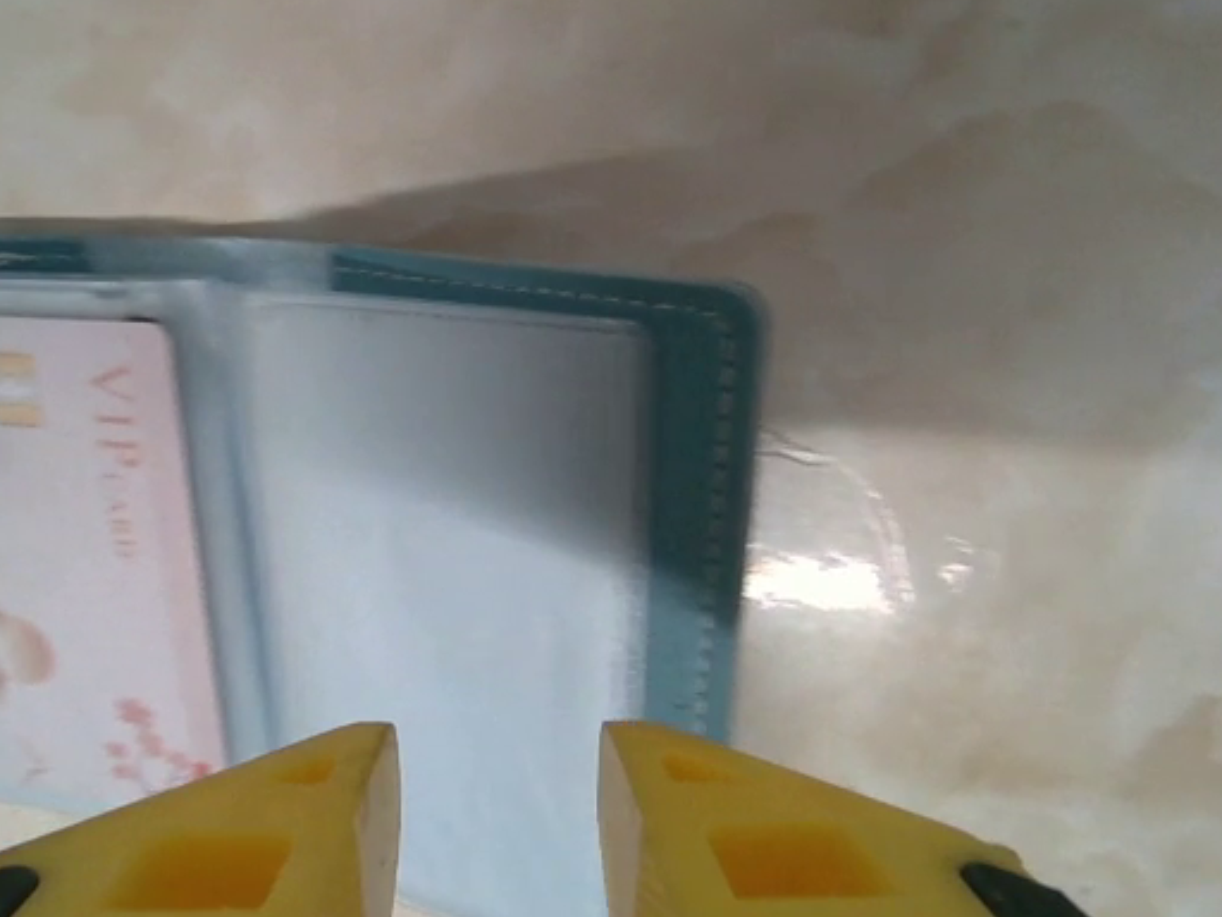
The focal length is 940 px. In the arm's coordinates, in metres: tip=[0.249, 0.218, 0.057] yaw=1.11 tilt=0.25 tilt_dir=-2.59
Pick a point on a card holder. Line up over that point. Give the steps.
Card holder: at (449, 485)
Where the gripper would land: (568, 544)
Gap right in the image ~ -0.018 m
Gap up in the image ~ 0.008 m
Image right, in the arm's axes = (cos(yaw), sin(yaw)) = (cos(1.11), sin(1.11)) = (0.445, 0.896)
Image up, in the arm's axes = (-sin(yaw), cos(yaw)) = (-0.896, 0.445)
Move = gap right * image right + gap up * image up = -0.018 * (0.445, 0.896) + 0.008 * (-0.896, 0.445) = (-0.015, -0.013) m
New position = tip + move = (0.249, 0.218) + (-0.015, -0.013) = (0.234, 0.205) m
Length of the move = sqrt((-0.015)**2 + (-0.013)**2) = 0.01985 m
Lined up before moving (within 0.02 m)? 0.01985 < 0.02, so yes
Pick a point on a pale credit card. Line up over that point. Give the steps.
Pale credit card: at (41, 521)
Where the gripper would land: (568, 544)
Gap right in the image ~ -0.080 m
Gap up in the image ~ 0.002 m
Image right, in the arm's axes = (cos(yaw), sin(yaw)) = (cos(1.11), sin(1.11)) = (0.445, 0.896)
Image up, in the arm's axes = (-sin(yaw), cos(yaw)) = (-0.896, 0.445)
Move = gap right * image right + gap up * image up = -0.080 * (0.445, 0.896) + 0.002 * (-0.896, 0.445) = (-0.037, -0.071) m
New position = tip + move = (0.249, 0.218) + (-0.037, -0.071) = (0.212, 0.147) m
Length of the move = sqrt((-0.037)**2 + (-0.071)**2) = 0.080 m
Lined up before moving (within 0.02 m)? 0.080 >= 0.02, so no
